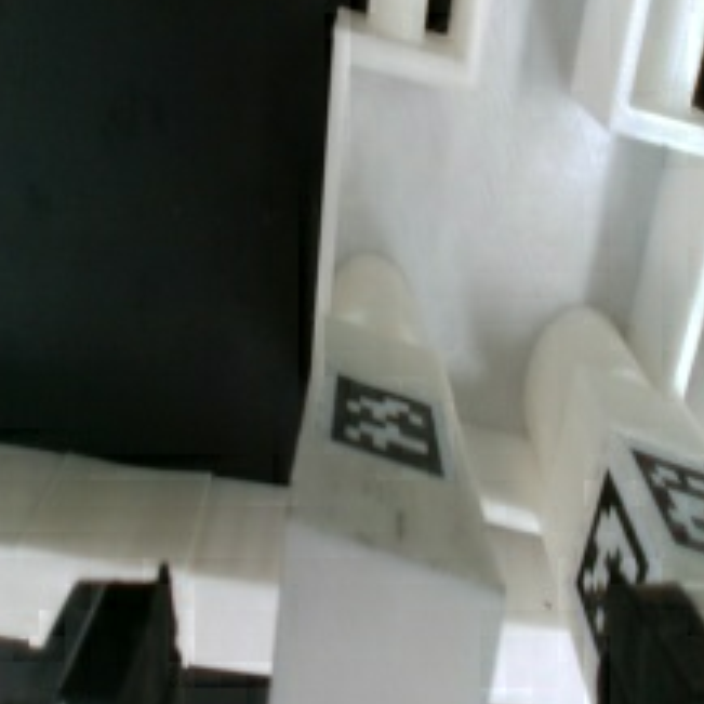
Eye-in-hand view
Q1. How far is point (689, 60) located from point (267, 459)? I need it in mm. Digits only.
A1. 142

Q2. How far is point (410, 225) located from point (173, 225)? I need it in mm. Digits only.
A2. 73

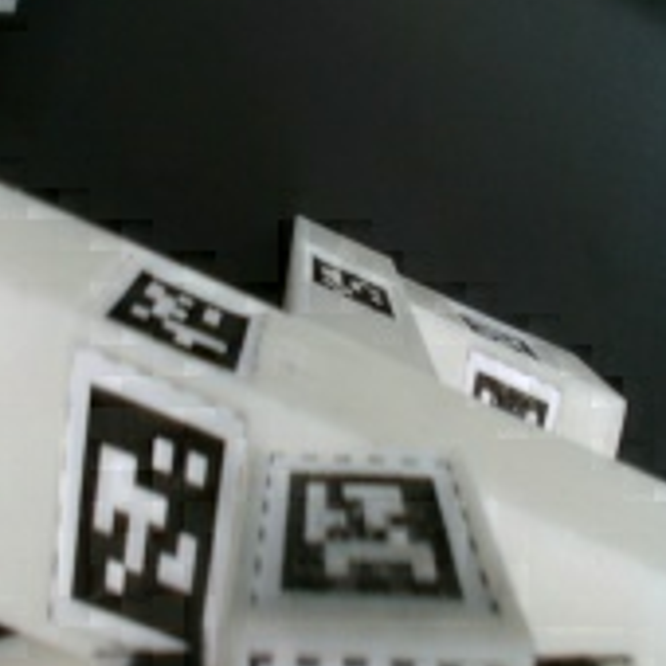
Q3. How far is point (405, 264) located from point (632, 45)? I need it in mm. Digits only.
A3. 73

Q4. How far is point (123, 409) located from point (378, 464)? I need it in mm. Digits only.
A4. 38

